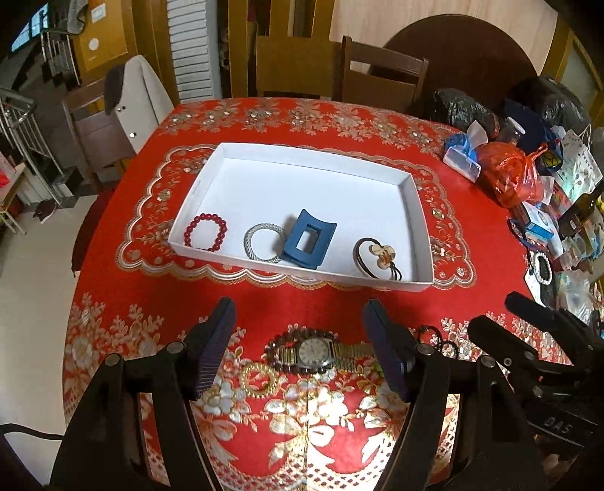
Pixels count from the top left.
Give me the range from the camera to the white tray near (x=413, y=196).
It's about 34.8 centimeters away.
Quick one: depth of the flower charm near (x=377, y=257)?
Somewhere near 30.5 centimeters.
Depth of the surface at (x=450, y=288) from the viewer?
It's about 29.3 centimeters away.
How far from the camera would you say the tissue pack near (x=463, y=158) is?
42.5 centimeters from the camera.
